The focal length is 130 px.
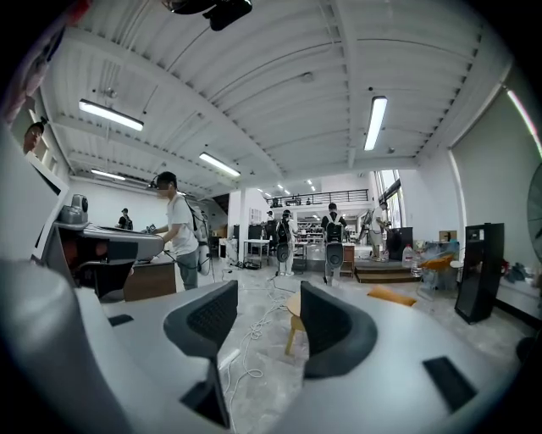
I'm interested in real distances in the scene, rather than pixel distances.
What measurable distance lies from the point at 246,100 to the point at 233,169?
1.653 meters

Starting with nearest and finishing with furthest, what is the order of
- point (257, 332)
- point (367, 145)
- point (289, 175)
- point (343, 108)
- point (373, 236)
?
point (257, 332) < point (343, 108) < point (367, 145) < point (373, 236) < point (289, 175)

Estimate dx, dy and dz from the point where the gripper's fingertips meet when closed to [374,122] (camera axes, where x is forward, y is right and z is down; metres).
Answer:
(1.082, 1.382, -1.335)

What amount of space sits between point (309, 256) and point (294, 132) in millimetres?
3136

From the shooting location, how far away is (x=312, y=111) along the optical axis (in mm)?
1523

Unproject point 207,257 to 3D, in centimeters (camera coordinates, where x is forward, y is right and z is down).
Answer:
(134.6, -73.8, 44.2)

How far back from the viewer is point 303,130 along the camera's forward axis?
1947 mm

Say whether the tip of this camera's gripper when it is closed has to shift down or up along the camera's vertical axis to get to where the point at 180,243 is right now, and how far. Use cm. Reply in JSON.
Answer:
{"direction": "down", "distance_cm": 18.9}

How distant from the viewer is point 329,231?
2067 millimetres

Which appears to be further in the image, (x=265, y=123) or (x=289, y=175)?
(x=289, y=175)

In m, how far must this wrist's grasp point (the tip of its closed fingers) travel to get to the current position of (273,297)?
2.046

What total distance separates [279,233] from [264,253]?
146.2 centimetres

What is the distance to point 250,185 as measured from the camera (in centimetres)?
412.9

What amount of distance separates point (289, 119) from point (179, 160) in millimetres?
2685

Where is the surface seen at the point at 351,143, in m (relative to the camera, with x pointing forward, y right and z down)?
(2.055, 1.546, -1.460)

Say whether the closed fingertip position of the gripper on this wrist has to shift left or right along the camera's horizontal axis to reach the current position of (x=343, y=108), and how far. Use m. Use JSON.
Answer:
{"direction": "right", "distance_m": 1.043}

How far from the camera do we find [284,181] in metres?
3.644

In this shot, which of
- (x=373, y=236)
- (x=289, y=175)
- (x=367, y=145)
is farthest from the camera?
(x=289, y=175)

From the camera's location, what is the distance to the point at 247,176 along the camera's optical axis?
3.979 metres

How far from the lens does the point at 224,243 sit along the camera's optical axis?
3.846 meters

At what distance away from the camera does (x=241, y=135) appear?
1995 mm

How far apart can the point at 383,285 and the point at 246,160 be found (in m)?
4.000

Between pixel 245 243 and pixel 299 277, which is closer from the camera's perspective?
pixel 299 277

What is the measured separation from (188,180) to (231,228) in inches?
92.18

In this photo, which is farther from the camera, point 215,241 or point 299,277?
point 215,241

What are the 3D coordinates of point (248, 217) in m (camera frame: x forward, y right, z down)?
(4.443, -0.805, -0.041)

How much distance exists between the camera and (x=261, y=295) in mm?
1832
